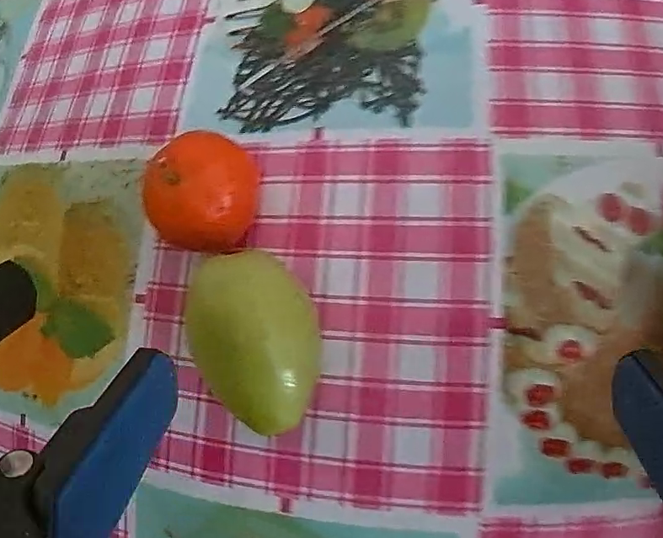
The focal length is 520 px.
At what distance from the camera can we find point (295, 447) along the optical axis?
15.8 cm

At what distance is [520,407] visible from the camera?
0.472 feet

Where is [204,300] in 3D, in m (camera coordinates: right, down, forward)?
(-0.035, 0.009, 0.139)

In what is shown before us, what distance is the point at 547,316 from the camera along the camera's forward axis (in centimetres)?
14.7

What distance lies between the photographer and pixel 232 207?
0.156m

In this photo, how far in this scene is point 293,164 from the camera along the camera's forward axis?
178mm

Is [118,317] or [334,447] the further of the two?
[118,317]

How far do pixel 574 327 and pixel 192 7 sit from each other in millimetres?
205

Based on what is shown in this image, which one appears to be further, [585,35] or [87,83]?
[87,83]

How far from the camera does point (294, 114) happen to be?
0.599 feet

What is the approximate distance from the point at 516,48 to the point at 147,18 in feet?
0.551

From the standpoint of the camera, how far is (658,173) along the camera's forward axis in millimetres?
145

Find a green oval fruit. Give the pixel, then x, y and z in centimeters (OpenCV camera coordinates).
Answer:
(253, 339), at (-2.0, 1.9, 13.4)

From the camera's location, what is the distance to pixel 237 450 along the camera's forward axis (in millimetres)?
162

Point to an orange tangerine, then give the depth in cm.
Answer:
[201,186], 15.1 cm

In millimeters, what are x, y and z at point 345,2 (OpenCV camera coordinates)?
(4, -107, 188)

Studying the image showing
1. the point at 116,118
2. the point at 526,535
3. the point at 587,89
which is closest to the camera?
the point at 526,535

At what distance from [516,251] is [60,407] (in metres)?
0.181

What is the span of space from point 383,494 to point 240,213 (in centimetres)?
9.7
